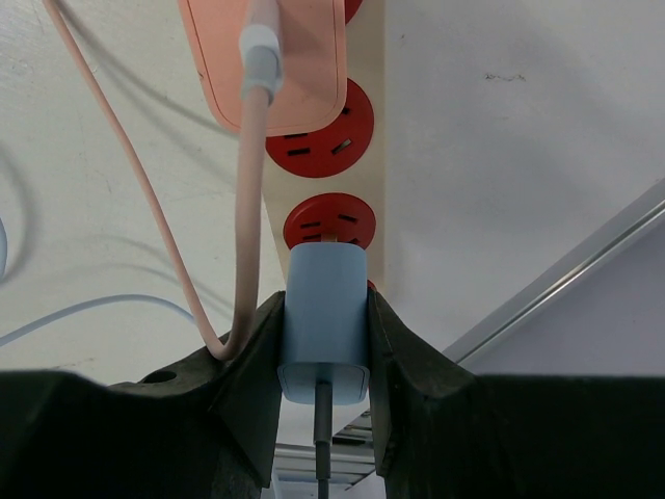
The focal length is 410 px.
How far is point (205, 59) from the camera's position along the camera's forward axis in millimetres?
70

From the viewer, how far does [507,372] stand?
1.114 ft

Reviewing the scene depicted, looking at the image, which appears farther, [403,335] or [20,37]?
[20,37]

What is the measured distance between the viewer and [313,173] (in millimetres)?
140

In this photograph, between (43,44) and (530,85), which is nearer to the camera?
(43,44)

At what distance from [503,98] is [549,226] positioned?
9.2 centimetres

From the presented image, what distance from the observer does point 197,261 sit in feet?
0.663

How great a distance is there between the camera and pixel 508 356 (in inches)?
13.36

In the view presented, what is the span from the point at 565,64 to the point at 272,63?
149mm

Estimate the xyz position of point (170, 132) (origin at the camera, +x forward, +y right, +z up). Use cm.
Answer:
(15.5, -6.5, 4.4)

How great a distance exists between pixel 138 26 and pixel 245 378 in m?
0.120

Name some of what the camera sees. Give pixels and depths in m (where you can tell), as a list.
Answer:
- light blue plug (325, 296): 0.121 m
- pink cable (249, 208)
- cream power strip (375, 126): 0.131 m
- pink adapter (300, 73): 0.074 m
- red socket (330, 220): 0.154 m

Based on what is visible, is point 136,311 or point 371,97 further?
point 136,311

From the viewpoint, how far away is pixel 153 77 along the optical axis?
140mm

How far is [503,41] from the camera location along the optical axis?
0.151 m

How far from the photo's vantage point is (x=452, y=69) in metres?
0.155

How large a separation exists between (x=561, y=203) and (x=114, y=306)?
24.4 cm

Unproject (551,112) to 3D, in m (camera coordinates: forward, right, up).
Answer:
(0.176, 0.091, 0.058)
